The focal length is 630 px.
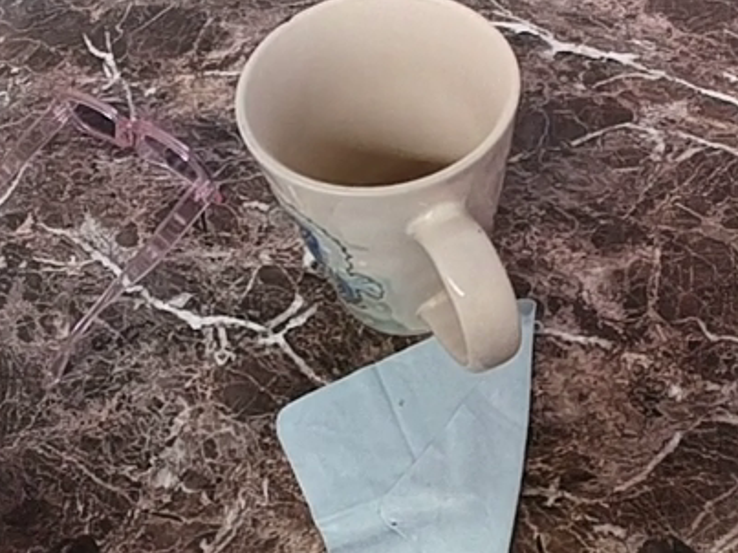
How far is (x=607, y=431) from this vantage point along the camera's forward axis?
26.9 cm

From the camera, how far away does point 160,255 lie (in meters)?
0.343

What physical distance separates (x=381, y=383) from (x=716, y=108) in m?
0.263

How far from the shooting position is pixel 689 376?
0.896 ft

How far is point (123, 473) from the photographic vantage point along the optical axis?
0.290m

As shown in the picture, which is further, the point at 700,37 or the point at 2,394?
the point at 700,37

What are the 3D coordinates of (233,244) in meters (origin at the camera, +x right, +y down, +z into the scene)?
(-0.075, -0.018, 0.340)

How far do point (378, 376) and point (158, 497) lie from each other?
124 millimetres

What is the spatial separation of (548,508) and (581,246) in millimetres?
133

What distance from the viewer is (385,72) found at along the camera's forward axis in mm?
237

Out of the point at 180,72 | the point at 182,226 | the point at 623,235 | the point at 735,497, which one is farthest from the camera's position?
the point at 180,72

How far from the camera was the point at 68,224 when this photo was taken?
36.5cm

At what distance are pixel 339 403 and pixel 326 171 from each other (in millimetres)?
110

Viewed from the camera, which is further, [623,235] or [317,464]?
[623,235]

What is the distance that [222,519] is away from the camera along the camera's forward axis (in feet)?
0.901

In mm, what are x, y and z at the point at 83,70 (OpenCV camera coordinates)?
(-219, -157, 430)

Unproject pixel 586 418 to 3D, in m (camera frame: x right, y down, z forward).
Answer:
(0.100, 0.066, 0.273)

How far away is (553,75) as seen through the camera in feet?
1.193

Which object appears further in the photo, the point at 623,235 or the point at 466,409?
the point at 623,235

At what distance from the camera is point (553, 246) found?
31.4cm

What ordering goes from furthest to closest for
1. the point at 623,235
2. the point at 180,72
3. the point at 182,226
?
the point at 180,72
the point at 182,226
the point at 623,235

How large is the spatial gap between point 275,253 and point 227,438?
101 millimetres

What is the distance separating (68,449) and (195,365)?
8.5 cm
